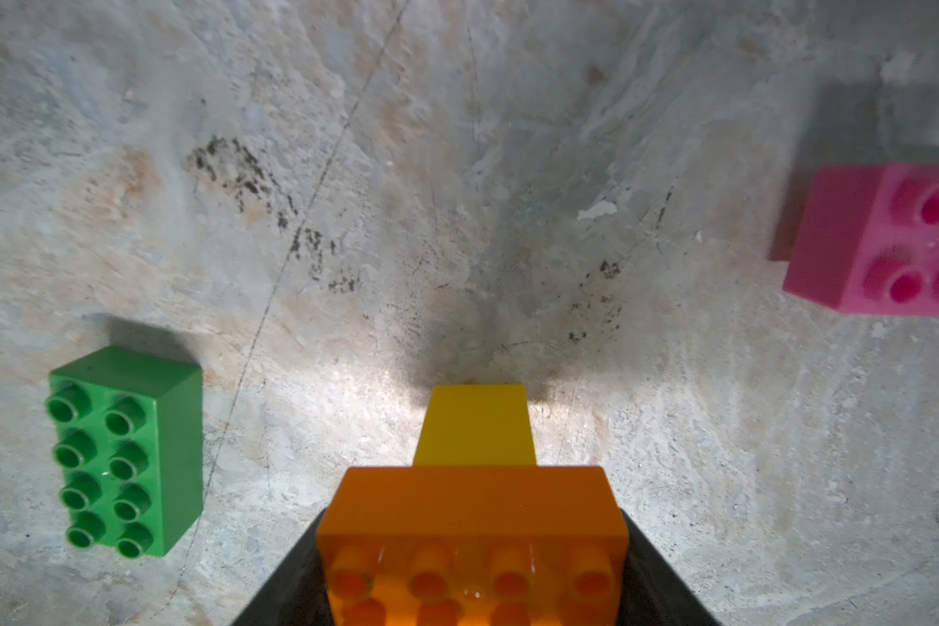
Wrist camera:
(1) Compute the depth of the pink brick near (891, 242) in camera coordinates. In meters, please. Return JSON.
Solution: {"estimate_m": 0.083}
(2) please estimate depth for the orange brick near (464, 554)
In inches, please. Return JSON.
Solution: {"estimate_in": 2.8}
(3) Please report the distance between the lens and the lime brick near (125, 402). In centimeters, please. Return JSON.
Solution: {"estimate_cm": 10.8}
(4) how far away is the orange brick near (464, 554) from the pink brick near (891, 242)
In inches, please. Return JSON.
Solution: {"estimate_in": 4.5}
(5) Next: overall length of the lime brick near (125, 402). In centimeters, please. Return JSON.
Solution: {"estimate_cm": 6.6}
